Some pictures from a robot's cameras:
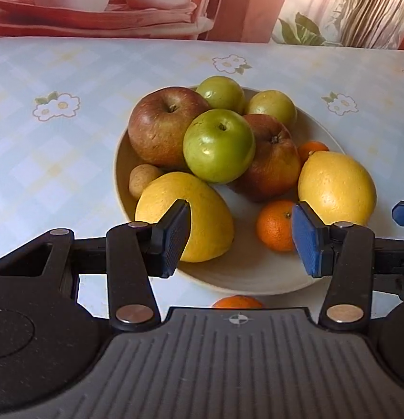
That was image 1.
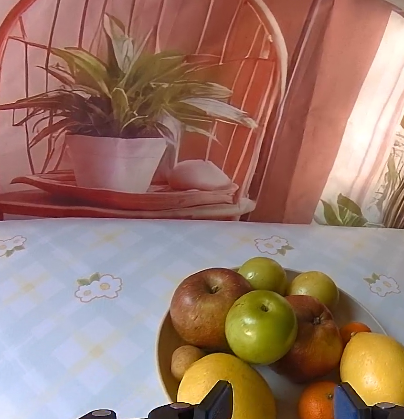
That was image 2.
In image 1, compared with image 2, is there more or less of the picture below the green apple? More
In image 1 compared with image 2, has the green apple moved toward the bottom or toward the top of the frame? Toward the top
